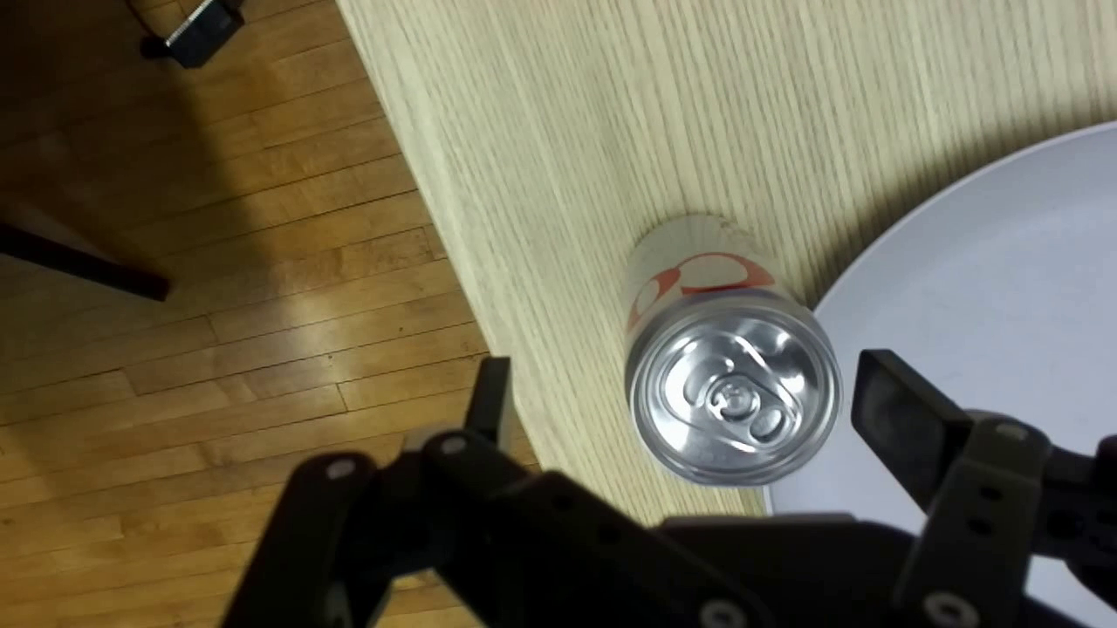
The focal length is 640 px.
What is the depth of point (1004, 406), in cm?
26.3
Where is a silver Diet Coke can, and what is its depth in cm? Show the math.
Pixel: (730, 365)
Endpoints: (627, 351), (831, 349)
Span in the image = sqrt((831 - 627)^2 + (351 - 349)^2) = 204 px
Actual span: about 5.1 cm
Distance from the camera = focal length * actual span / span in the image = 640 * 5.1 / 204 = 16.0 cm
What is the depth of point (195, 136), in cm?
105.1
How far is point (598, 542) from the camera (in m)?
0.085
